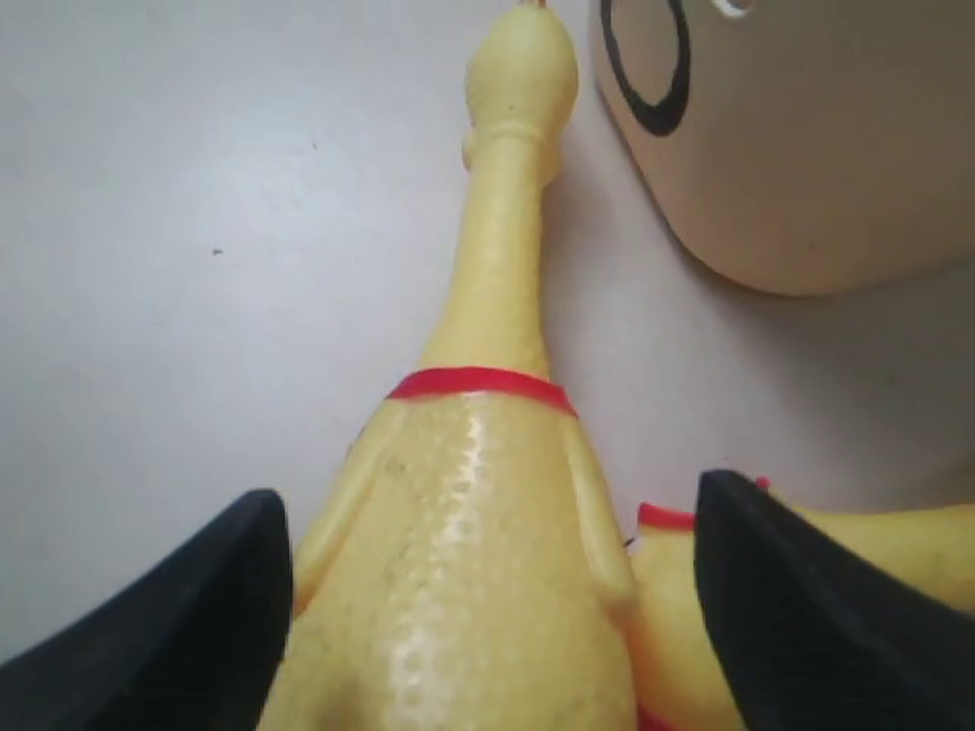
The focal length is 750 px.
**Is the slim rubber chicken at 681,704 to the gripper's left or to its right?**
right

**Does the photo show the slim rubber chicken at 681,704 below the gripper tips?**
yes

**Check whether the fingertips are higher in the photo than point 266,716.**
yes

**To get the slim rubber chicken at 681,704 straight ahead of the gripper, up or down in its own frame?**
down

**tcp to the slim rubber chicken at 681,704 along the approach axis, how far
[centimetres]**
about 2.3 centimetres

